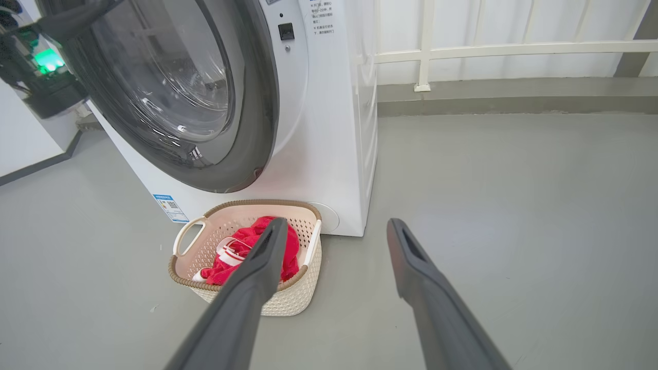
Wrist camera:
[request] What depth would a depth sensor at the camera report for the white railing @ (x=462, y=52) (meters)?
[reply] 1.121 metres
[request] closer one? the white washing machine @ (x=334, y=128) / the spot at (x=602, y=241)
[reply] the white washing machine @ (x=334, y=128)
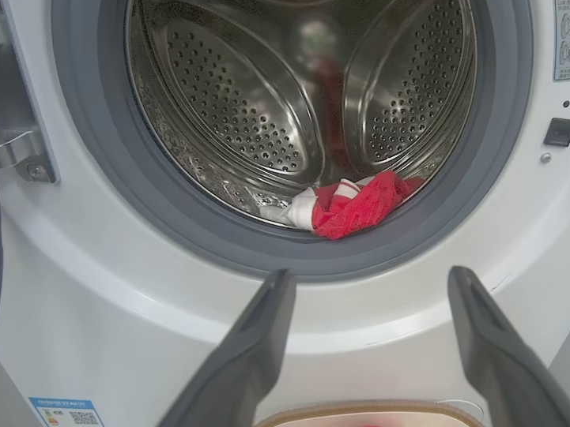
[request] What depth would a depth sensor at the camera report for the spot at (x=305, y=17) (meters)?
[reply] 0.592 metres
[request] closer one? the spot at (x=546, y=31) / the spot at (x=409, y=412)
[reply] the spot at (x=546, y=31)
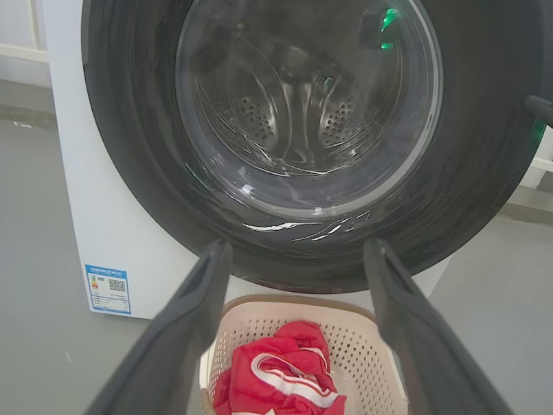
[request] What depth would a depth sensor at the camera report for the spot at (x=360, y=387) (meters)?
[reply] 0.579 metres
[request] closer one? the spot at (x=61, y=327) / the drum @ (x=297, y=113)
[reply] the drum @ (x=297, y=113)
